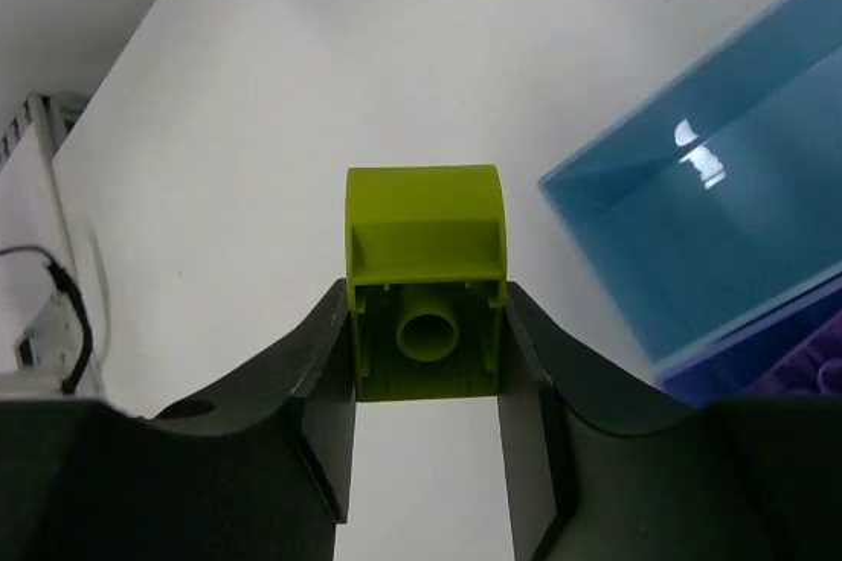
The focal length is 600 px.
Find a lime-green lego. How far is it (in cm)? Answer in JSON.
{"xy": [426, 227], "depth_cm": 11.6}
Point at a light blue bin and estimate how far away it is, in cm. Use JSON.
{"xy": [761, 176], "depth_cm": 23.3}
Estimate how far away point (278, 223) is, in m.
0.397
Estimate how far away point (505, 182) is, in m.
0.302
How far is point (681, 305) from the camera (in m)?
0.246
